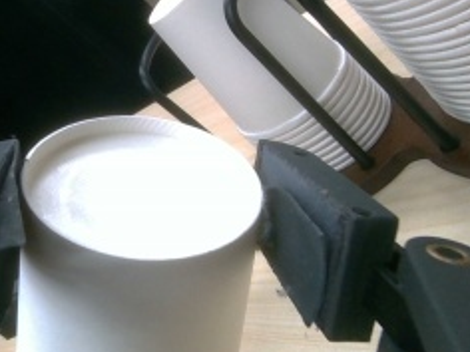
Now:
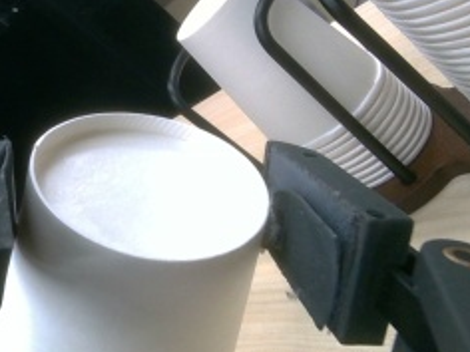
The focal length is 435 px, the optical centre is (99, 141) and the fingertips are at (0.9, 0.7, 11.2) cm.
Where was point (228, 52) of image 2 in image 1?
[198, 36]
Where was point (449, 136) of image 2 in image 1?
[406, 123]
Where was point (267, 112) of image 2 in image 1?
[237, 97]
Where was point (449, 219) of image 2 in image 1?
[403, 202]
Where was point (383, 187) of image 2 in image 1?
[345, 172]
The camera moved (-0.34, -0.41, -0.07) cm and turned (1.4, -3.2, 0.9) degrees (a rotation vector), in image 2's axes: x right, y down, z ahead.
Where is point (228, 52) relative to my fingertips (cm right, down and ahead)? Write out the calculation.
Match in image 1: (198, 36)
Lens distortion: small
Corrected for the turn = (198, 36) rotated by (-1.4, 3.2, -0.9) degrees = (222, 44)
Disparity in y = 44 - 52 = -8 px, too small to triangulate
Estimated depth ≈ 22.3 cm
Right of the camera = (x - centre x) × depth / focal length = (228 - 99) × 22.3 / 435 = 6.6 cm
Down from the camera = (y - centre y) × depth / focal length = (52 - 141) × 22.3 / 435 = -4.6 cm
Offset = (right, down, depth) - fingertips = (6.6, -4.6, 22.3) - (0.9, 0.7, 11.2) = (5.7, -5.3, 11.1) cm
Between the fingers? no
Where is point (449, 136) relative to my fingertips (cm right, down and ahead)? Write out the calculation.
Match in image 1: (406, 123)
Lens distortion: small
Corrected for the turn = (406, 123) rotated by (-1.4, 3.2, -0.9) degrees = (443, 128)
Disparity in y = 128 - 136 = -8 px, too small to triangulate
Estimated depth ≈ 21.8 cm
Right of the camera ≈ 17.8 cm
Down from the camera ≈ -0.3 cm
Offset = (right, down, depth) - fingertips = (17.8, -0.3, 21.8) - (0.9, 0.7, 11.2) = (16.9, -1.0, 10.6) cm
Between the fingers? no
